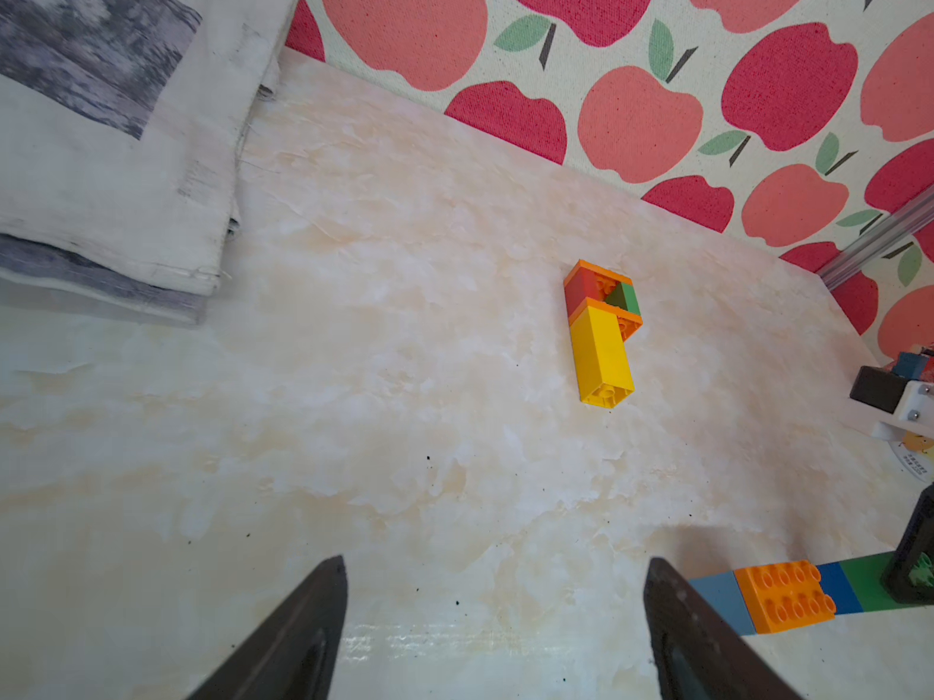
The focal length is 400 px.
**What's the camera's distance to the green brick located at <861, 570>? Report lengths in metres.**
0.290

**What's the along-axis gap between the gripper tips and the yellow brick located at <595, 335>? Report lengths in metres.**
0.249

**Before grasping the yellow brick located at <595, 335>, should you move the gripper right?**
yes

**how much do we shift the wrist sideways to center the fingers on the green brick located at <861, 570>
Report lengths in metres. Use signs: + is left.**
-0.267

